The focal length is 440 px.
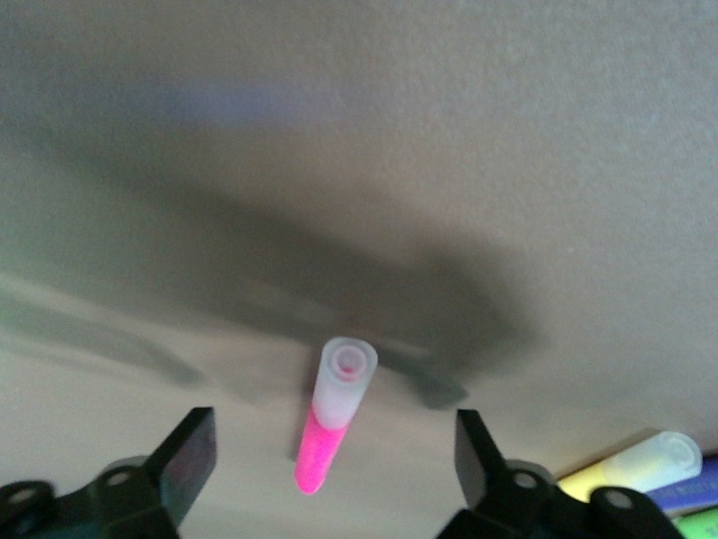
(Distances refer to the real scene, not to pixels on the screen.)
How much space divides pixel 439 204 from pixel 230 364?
9.3 centimetres

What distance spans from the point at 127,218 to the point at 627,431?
0.565 feet

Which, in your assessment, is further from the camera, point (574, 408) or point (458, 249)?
point (574, 408)

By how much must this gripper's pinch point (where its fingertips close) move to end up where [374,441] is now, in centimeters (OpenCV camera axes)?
(1.5, 0.9, 2.1)

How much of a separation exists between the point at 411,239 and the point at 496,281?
0.076 ft

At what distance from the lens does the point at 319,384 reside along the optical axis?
0.131m

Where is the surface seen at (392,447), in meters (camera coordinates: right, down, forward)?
(0.013, 0.076, 0.189)

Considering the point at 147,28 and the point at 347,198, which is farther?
the point at 347,198

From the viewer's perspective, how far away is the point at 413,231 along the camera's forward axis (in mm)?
88

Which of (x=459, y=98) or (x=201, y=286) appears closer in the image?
(x=459, y=98)

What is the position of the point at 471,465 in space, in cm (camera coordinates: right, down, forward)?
(3.3, 5.8, 13.0)

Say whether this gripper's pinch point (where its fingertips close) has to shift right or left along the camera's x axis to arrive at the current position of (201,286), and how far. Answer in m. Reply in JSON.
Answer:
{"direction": "left", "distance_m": 0.030}

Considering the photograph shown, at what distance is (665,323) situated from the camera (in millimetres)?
104

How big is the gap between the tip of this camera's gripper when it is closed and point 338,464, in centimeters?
6.1

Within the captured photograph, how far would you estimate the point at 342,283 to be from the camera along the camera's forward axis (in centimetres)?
10.3

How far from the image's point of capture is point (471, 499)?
0.427ft

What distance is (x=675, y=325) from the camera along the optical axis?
104mm

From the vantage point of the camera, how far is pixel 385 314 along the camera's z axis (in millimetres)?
111

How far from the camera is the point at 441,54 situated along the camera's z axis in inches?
2.37

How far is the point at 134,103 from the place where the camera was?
0.071 meters

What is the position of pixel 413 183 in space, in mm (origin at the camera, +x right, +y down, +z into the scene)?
(9, -16, 78)

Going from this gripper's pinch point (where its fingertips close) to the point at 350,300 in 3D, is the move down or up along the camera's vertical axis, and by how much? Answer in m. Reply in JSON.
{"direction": "up", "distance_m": 0.056}

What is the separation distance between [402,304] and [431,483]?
16.0 cm

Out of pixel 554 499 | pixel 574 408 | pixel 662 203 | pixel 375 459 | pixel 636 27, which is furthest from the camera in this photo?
pixel 375 459

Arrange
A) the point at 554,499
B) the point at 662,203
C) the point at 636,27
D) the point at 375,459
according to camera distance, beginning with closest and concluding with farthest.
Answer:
the point at 636,27
the point at 662,203
the point at 554,499
the point at 375,459

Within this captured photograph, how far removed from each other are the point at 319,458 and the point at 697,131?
0.154 metres
